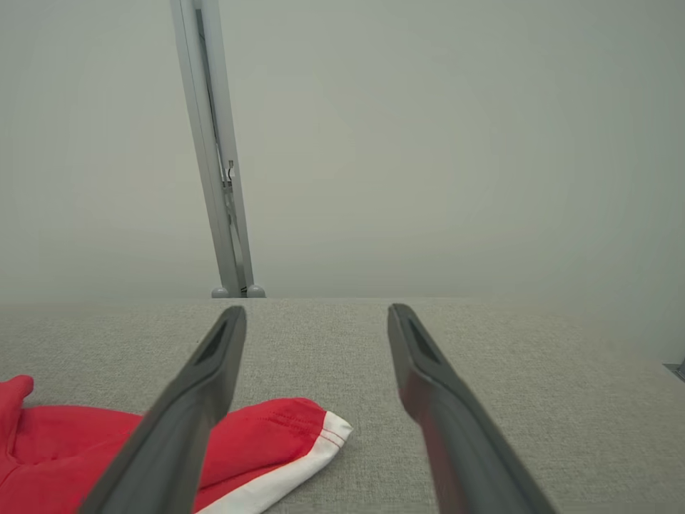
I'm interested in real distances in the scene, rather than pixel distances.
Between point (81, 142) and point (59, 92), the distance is 8.7 centimeters.
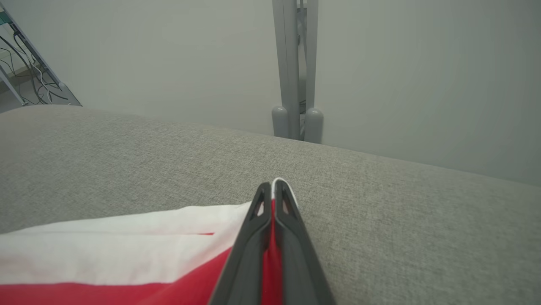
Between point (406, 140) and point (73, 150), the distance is 52.2 centimeters.
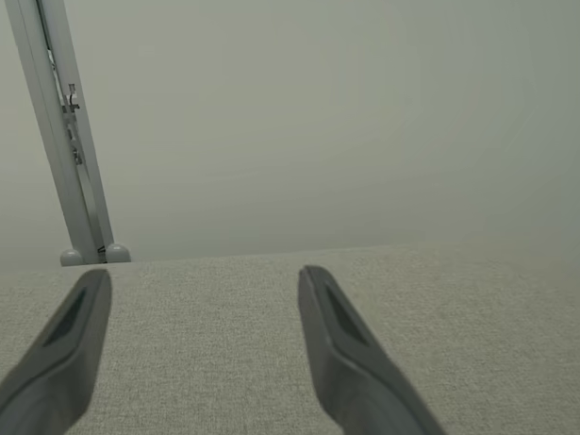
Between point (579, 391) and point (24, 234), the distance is 72.8 centimeters.
